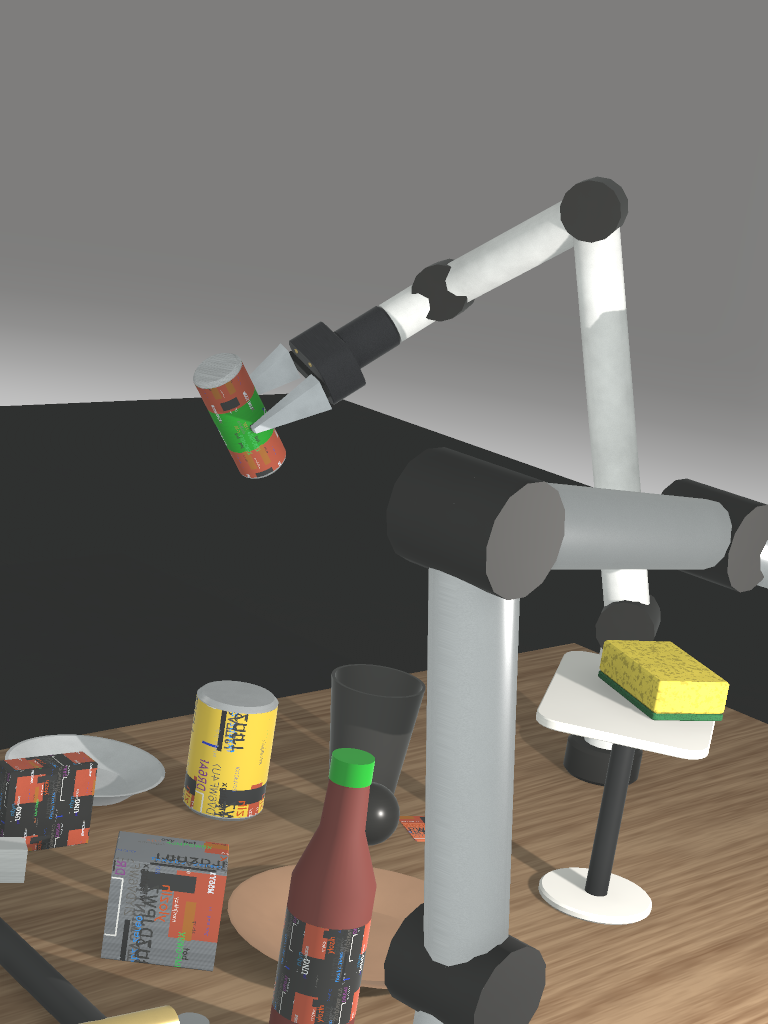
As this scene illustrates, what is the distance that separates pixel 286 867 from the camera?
173.9cm

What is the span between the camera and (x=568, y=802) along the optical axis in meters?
2.04

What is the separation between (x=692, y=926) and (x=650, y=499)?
1.905 feet

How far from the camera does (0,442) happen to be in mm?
6525

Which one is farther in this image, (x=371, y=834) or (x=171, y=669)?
(x=171, y=669)

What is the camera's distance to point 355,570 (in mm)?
5732

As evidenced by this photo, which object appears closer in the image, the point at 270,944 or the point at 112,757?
the point at 270,944

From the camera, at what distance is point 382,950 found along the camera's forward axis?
1.66 meters

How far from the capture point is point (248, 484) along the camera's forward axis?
6.49 meters

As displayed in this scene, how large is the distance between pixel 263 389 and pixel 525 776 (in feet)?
1.58

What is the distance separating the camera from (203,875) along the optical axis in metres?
1.57

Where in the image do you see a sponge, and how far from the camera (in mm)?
(663,680), 1725 mm

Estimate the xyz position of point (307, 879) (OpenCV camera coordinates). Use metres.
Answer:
(-0.053, 0.253, 1.431)

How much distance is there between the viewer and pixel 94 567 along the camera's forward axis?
5385mm

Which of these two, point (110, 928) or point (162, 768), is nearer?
point (110, 928)

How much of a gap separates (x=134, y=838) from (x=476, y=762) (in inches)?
19.99

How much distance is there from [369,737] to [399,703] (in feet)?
0.14

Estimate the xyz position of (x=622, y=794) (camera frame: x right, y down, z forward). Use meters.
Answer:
(0.206, 0.244, 1.792)
